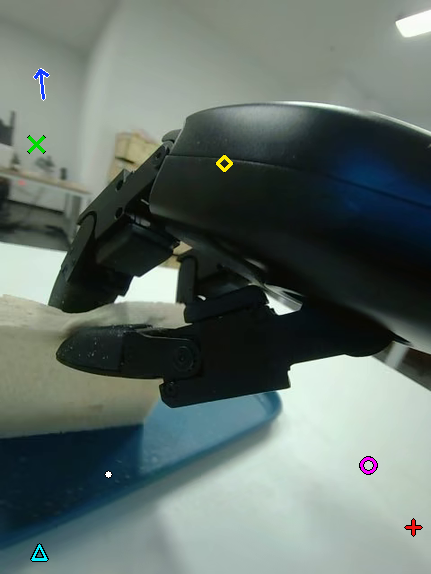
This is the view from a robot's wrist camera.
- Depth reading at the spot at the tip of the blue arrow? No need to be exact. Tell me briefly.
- 3134 millimeters, roughly.
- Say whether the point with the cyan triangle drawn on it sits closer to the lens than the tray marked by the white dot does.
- yes
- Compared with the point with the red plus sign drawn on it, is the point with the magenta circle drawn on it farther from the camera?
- yes
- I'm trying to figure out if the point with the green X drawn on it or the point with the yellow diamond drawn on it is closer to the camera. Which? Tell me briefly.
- Going with the point with the yellow diamond drawn on it.
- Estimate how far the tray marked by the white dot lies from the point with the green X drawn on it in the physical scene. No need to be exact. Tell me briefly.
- Close to 4225 millimeters.
